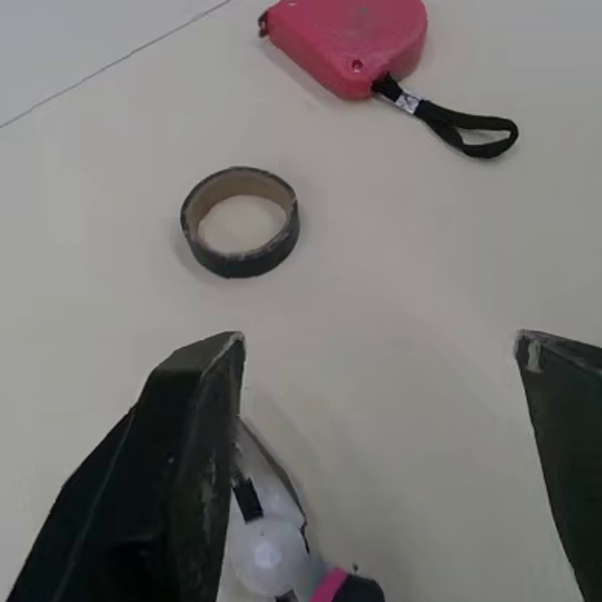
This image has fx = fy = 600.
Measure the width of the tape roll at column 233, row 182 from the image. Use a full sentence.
Width-wise, the tape roll at column 233, row 182 comes in at 4.3 centimeters.
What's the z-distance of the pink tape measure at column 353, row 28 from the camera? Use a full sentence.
From where the picture was taken, the pink tape measure at column 353, row 28 is about 25.2 centimeters away.
